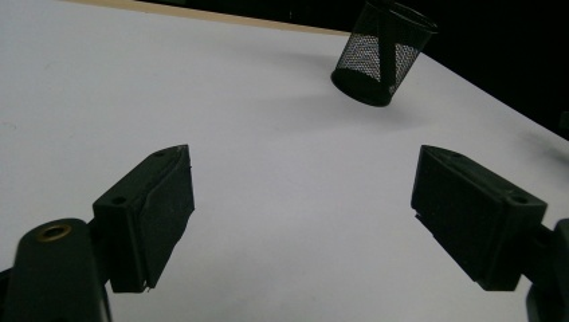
Quick sanity check: the surface at (63, 22) more than 40 cm out from the camera?
A: No
B: Yes
=> A
Can you tell how far the surface at (388, 188) is from the camera?
A: 13.2 cm
B: 4.0 cm
C: 23.9 cm
D: 7.3 cm
=> C
the depth at the surface at (533, 224)?
A: 6.9 cm
B: 11.7 cm
C: 19.7 cm
=> A
the depth at the surface at (389, 34)?
A: 20.3 cm
B: 29.8 cm
=> B
